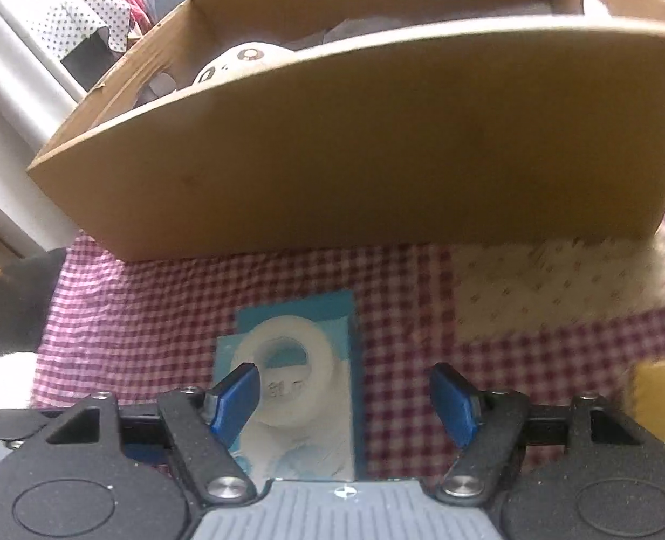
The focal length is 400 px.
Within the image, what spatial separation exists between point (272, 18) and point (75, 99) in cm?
94.1

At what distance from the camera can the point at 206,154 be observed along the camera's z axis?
171 millimetres

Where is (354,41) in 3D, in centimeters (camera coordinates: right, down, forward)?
(0.7, -7.7, 12.0)

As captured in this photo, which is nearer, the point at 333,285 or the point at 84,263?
the point at 333,285

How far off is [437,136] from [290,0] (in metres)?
0.296

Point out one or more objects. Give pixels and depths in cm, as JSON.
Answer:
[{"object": "checked worktop", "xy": [403, 296], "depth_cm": 19.1}, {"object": "cardboard box", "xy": [376, 161], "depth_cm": 16.0}]

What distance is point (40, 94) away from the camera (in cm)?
81.3

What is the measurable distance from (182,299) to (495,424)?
0.679ft

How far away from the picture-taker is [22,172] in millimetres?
861

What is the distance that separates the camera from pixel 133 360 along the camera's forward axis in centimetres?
22.6

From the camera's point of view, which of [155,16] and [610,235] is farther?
[155,16]

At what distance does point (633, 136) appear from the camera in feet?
0.378

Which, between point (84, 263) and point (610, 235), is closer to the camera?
point (610, 235)

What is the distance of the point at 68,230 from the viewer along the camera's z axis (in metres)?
1.033

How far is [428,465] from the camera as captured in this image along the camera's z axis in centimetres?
14.6

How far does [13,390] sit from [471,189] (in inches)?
15.38

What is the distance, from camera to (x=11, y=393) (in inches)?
10.37

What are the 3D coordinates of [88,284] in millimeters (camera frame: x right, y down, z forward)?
(-200, 11, 286)
